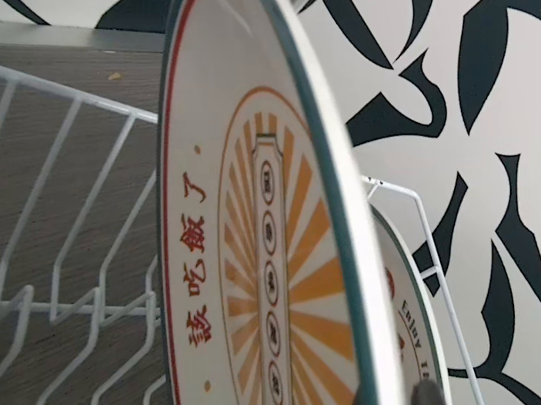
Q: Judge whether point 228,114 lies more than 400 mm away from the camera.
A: No
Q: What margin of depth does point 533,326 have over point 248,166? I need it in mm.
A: Looks like 271 mm.
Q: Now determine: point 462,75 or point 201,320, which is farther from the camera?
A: That would be point 462,75.
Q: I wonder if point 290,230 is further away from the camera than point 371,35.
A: No
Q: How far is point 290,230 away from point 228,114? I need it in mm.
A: Estimated: 43 mm.
